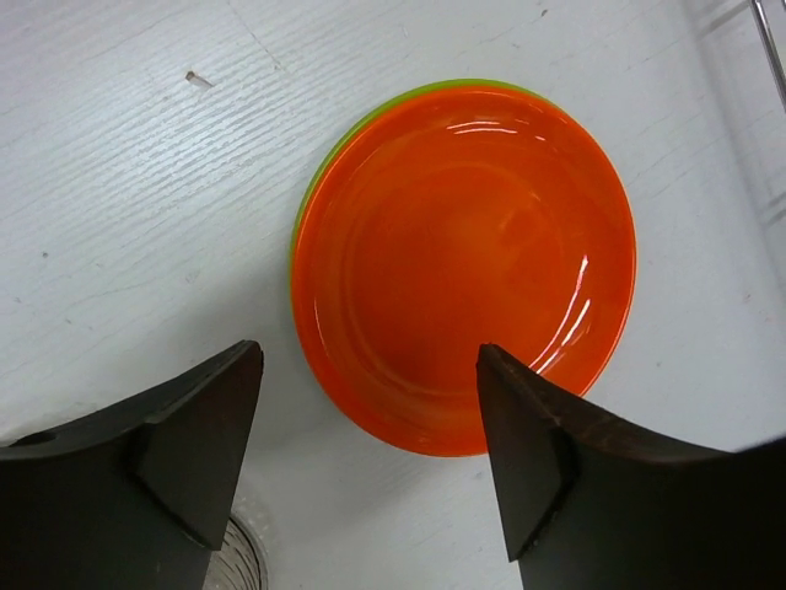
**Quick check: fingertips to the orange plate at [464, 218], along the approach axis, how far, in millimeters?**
78 mm ahead.

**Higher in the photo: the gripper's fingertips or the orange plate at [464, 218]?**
In the photo, the orange plate at [464, 218] appears higher than the gripper's fingertips.

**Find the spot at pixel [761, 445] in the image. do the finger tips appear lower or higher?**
In the image, the finger tips appear higher than the spot at pixel [761, 445].

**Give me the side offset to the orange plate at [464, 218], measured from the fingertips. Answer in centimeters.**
Should be 4.0 cm to the right.

